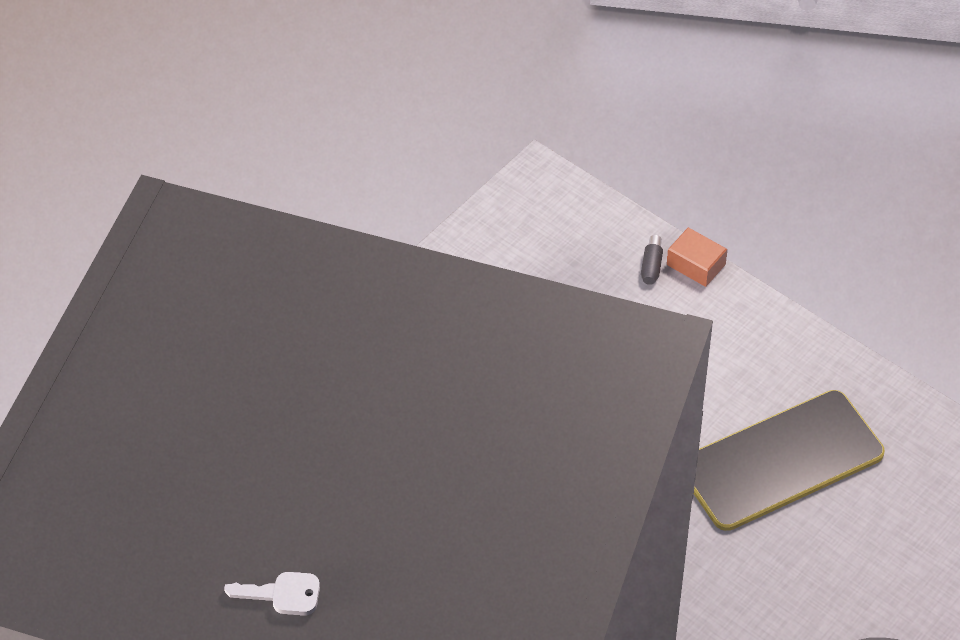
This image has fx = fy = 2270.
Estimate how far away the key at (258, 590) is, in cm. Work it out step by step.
True size ~ 4.5 cm
Edge pixels: (224, 588), (318, 595)
Size in pixels = sqrt((318 - 224)**2 + (595 - 588)**2) = 94 px
Depth = focal length * true size / size in pixels = 2270 * 4.5 / 94 = 108.7 cm
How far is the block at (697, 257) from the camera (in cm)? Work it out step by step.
True size ~ 4.7 cm
Edge pixels: (673, 244), (720, 270)
Size in pixels = sqrt((720 - 673)**2 + (270 - 244)**2) = 54 px
Depth = focal length * true size / size in pixels = 2270 * 4.7 / 54 = 197.6 cm
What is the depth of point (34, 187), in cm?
312.1
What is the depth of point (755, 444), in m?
1.854
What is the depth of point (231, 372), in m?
1.148
